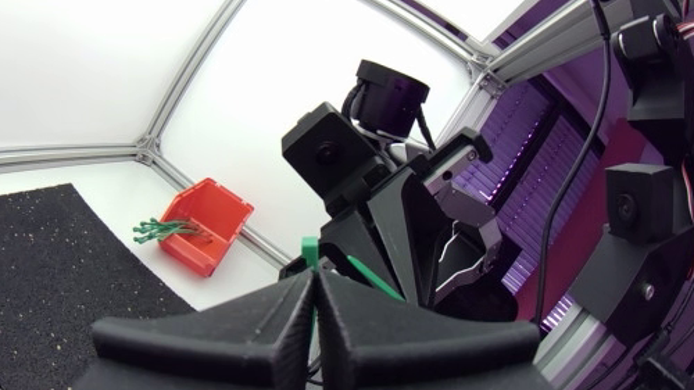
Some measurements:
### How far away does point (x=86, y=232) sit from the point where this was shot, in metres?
0.415 m

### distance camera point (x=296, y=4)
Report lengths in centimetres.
76.6 cm

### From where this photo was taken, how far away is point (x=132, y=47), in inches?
22.1 in

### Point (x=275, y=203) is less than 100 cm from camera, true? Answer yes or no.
yes

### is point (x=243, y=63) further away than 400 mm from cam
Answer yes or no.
yes

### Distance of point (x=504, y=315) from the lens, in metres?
1.276 m

